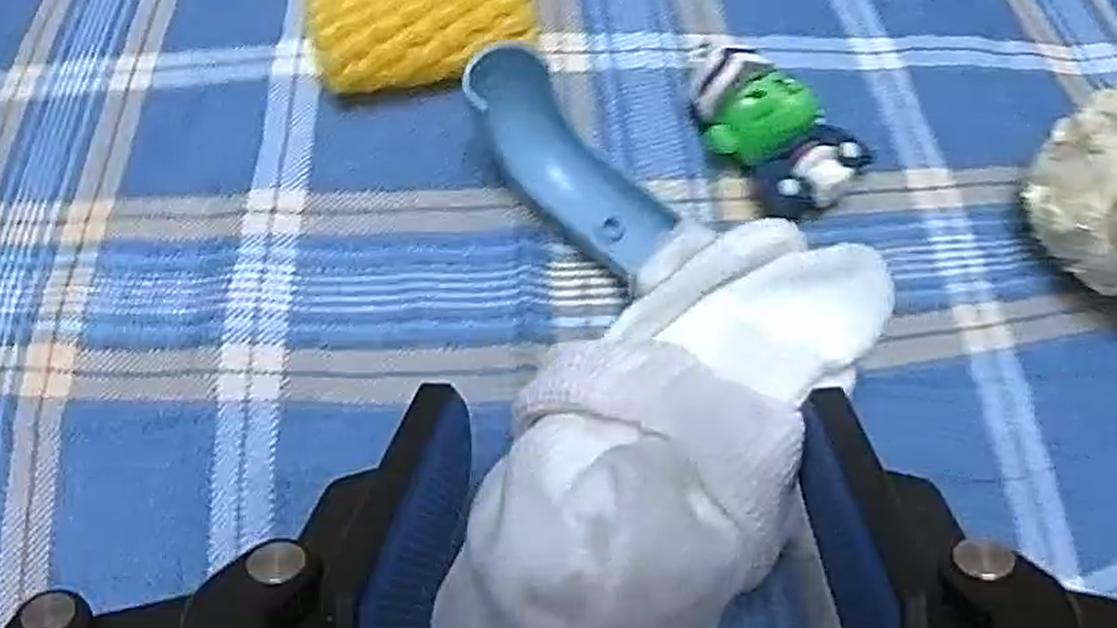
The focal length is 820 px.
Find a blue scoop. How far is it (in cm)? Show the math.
Pixel: (603, 213)
Opposite edges: (471, 58), (646, 259)
Apparent span = √((646 - 471)² + (259 - 58)²) = 267 px
Actual span ≈ 5.5 cm
Distance from the camera = focal length · actual span / apparent span = 820 · 5.5 / 267 = 16.9 cm
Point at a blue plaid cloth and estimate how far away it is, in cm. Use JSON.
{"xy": [198, 279], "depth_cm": 15.0}
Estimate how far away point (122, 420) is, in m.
0.130
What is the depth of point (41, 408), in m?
0.126
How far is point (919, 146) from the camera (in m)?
0.196
